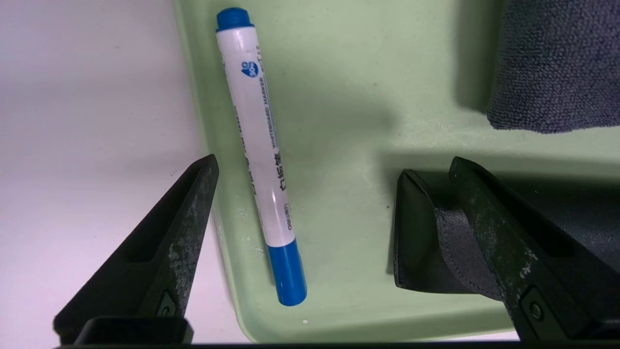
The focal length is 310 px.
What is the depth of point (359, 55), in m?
0.14
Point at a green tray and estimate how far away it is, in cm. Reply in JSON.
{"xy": [379, 64], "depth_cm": 14.6}
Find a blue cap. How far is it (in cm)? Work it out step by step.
Position in the image: (233, 17)
Edges: (216, 20), (248, 16)
Apparent size = sqrt((248 - 216)^2 + (20 - 16)^2) = 32 px
True size ≈ 1.3 cm
Depth = focal length * true size / apparent size = 310 * 1.3 / 32 = 12.6 cm
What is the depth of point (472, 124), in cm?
15.9
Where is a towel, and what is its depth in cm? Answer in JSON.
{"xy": [556, 90], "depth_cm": 11.7}
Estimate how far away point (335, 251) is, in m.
0.18
